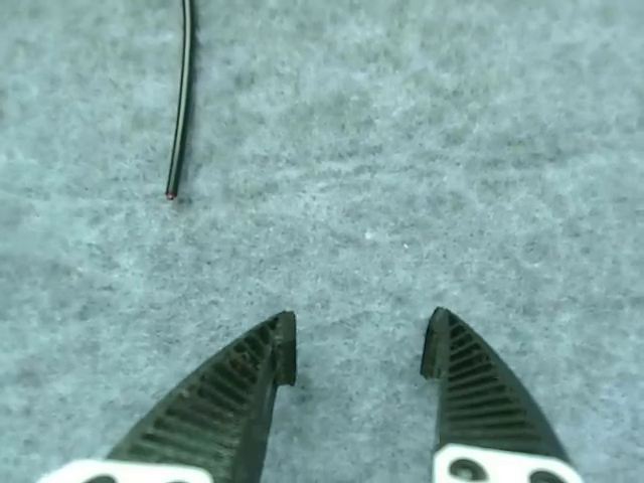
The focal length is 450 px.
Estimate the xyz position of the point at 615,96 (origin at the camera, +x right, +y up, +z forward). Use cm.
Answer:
(8.1, 4.2, 13.1)

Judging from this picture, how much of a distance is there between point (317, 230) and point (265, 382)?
50mm

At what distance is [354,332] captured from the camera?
0.129 m

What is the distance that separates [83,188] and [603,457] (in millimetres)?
167

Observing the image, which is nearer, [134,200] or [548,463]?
[548,463]

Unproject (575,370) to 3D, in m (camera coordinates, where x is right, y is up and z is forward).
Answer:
(0.066, -0.035, 0.125)

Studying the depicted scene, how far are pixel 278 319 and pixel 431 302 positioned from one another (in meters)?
0.044

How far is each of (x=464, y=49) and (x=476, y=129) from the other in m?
0.024

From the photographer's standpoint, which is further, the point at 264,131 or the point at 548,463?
the point at 264,131

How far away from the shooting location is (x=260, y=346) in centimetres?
10.7

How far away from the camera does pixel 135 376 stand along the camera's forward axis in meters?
0.131

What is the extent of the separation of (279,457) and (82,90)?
0.408 feet

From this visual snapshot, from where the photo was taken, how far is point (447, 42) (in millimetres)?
135

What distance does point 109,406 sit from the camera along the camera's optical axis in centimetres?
13.1

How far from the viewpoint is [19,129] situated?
0.139 metres

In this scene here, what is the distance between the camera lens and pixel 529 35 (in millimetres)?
134

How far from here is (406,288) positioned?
0.129 meters

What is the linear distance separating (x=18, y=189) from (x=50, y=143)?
17mm

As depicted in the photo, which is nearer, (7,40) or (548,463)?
(548,463)

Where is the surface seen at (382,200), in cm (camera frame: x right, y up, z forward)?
(1.4, 1.2, 13.2)

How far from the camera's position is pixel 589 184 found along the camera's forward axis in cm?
12.9
